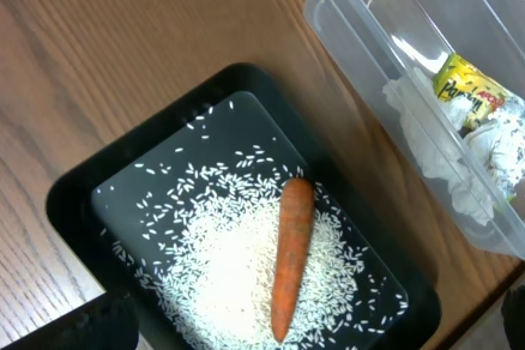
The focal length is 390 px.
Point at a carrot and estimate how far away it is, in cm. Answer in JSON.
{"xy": [297, 198], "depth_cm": 31.2}
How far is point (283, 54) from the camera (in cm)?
35.3
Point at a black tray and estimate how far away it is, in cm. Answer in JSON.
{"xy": [84, 210], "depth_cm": 29.6}
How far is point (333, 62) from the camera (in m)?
0.364
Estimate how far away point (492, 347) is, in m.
0.370
